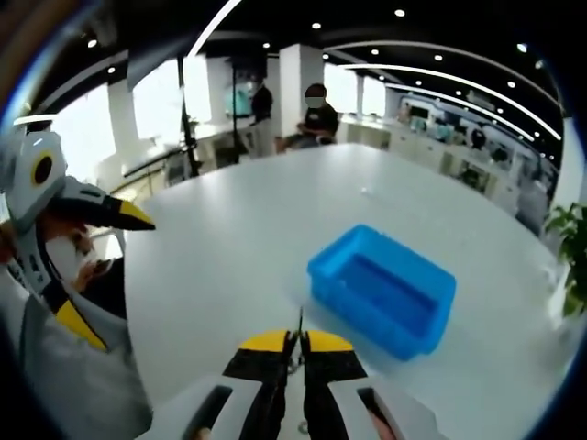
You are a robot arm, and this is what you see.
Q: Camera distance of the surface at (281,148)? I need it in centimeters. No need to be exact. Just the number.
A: 218
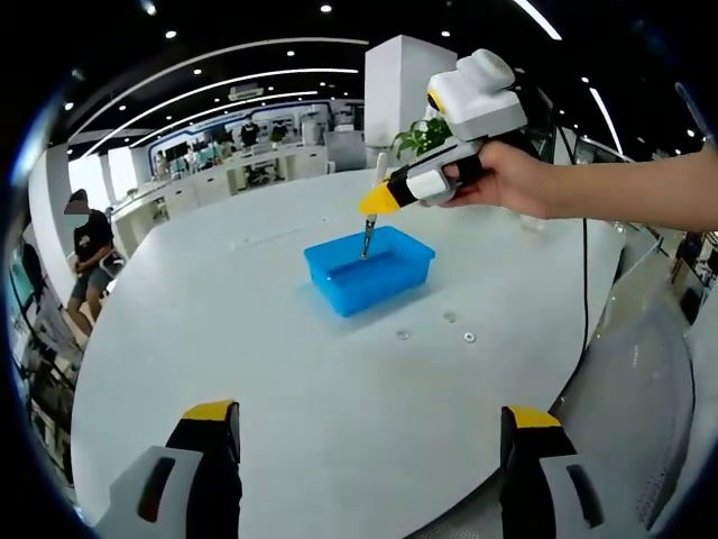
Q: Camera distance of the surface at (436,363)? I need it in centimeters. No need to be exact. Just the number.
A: 26
